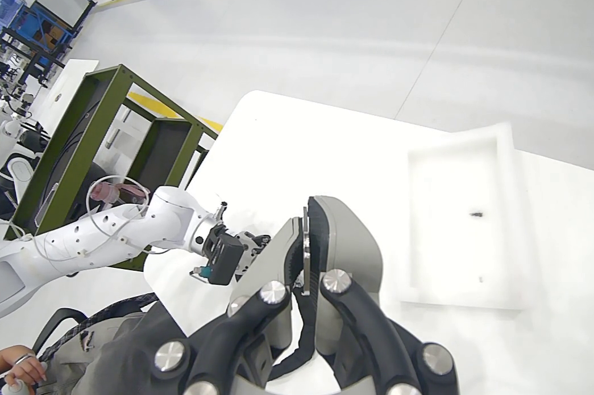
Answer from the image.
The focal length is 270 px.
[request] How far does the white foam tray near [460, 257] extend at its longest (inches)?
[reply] 9.9in
